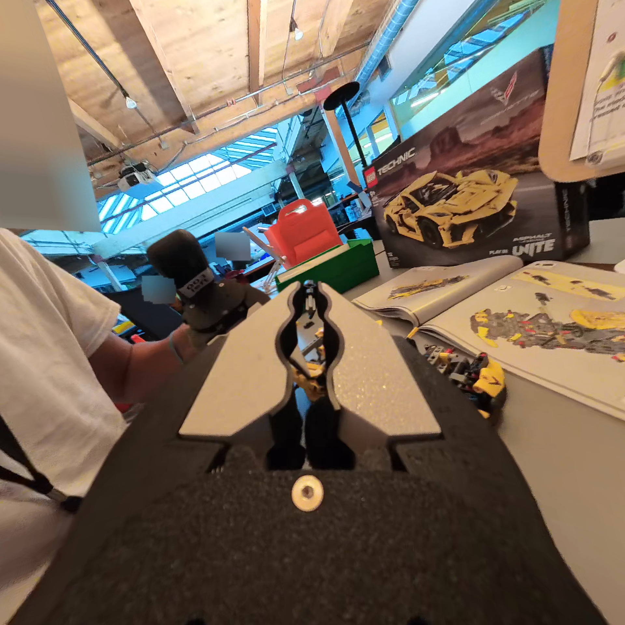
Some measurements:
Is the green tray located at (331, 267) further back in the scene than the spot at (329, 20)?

no

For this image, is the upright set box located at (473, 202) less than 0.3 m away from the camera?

no

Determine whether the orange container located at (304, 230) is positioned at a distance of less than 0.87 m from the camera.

no

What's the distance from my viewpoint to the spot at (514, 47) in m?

3.18

